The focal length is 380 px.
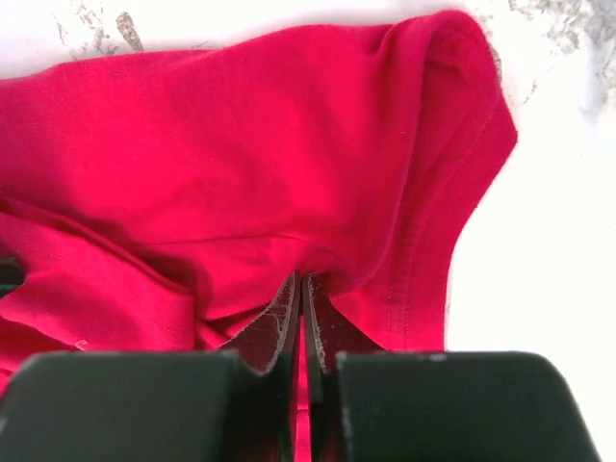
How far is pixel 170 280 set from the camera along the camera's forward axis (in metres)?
0.16

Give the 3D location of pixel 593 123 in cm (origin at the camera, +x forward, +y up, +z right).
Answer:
(12.5, 3.6, 9.6)

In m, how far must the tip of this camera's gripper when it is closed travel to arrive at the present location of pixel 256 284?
0.02

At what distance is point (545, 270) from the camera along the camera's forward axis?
0.480 ft

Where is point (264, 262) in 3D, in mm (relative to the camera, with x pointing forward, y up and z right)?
(153, -12, -17)

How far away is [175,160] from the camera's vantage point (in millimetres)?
142

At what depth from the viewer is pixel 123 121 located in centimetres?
13.9

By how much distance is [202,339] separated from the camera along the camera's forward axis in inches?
6.47

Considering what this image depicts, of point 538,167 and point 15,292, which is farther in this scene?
point 15,292

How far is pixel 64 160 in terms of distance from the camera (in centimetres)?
14.8

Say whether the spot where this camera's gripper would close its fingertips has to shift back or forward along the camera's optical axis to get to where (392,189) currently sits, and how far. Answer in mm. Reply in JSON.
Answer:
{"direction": "back", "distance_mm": 18}

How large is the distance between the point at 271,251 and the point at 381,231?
0.144 feet

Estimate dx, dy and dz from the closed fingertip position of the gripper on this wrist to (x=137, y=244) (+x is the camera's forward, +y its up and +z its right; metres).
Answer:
(0.008, 0.015, -0.069)

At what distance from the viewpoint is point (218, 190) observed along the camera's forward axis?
14.3cm

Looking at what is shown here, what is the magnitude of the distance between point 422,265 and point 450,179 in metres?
0.03

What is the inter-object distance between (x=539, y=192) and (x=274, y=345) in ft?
0.37

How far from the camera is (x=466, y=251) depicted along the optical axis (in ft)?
0.49

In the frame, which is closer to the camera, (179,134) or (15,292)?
(179,134)

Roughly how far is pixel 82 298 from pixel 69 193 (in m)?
0.05

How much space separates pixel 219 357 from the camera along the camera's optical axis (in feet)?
0.13

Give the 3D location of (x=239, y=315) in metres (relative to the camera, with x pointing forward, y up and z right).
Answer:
(0.163, -0.036, -0.029)

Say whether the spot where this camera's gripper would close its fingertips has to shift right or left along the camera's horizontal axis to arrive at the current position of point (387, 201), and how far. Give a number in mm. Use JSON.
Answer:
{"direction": "right", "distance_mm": 31}

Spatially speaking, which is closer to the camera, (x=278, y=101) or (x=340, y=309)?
(x=278, y=101)

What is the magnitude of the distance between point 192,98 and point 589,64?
131 millimetres

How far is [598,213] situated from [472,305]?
0.186ft
